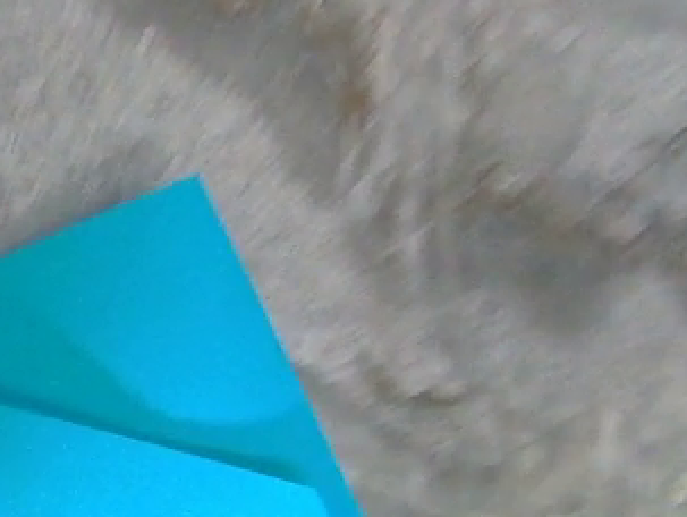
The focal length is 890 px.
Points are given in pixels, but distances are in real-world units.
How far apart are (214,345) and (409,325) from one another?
6.5 cm

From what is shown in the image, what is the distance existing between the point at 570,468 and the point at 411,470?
74 millimetres

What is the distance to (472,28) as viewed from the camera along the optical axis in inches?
10.18

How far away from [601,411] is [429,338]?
88mm

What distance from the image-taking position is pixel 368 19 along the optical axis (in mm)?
227

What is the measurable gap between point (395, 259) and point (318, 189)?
3.0 centimetres

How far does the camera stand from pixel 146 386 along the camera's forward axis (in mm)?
168

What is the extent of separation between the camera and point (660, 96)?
336 millimetres

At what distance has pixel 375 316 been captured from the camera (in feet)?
0.726

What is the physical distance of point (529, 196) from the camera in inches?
10.73

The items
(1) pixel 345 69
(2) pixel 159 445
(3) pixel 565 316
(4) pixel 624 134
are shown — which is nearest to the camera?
(2) pixel 159 445

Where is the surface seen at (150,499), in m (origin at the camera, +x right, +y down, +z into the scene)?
(-0.037, 0.047, 0.166)

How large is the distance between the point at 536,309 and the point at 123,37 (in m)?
0.150

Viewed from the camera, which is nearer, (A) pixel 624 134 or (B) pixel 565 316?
(B) pixel 565 316

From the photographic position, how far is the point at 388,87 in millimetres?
231

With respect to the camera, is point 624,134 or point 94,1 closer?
point 94,1

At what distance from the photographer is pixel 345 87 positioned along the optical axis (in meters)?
0.220

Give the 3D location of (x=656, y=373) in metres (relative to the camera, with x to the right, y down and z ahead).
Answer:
(0.105, 0.040, 0.320)

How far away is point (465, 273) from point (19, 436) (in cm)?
13.6

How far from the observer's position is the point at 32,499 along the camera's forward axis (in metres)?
0.151

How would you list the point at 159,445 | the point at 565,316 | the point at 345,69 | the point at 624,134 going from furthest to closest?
the point at 624,134
the point at 565,316
the point at 345,69
the point at 159,445

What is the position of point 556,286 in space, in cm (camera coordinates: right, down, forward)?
(6.3, 0.9, 27.9)

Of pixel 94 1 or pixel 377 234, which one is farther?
pixel 377 234
